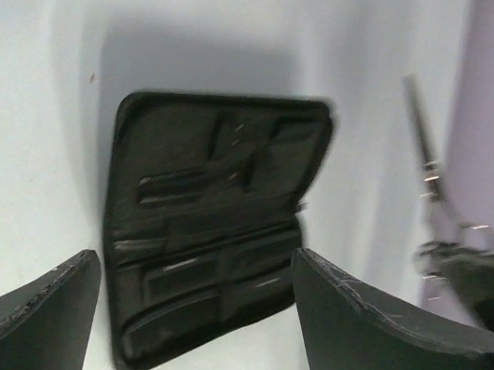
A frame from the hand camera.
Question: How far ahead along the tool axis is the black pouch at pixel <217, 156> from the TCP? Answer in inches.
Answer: Approximately 5.7 inches.

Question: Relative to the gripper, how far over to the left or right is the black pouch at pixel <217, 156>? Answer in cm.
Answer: Right: 1.5 centimeters.

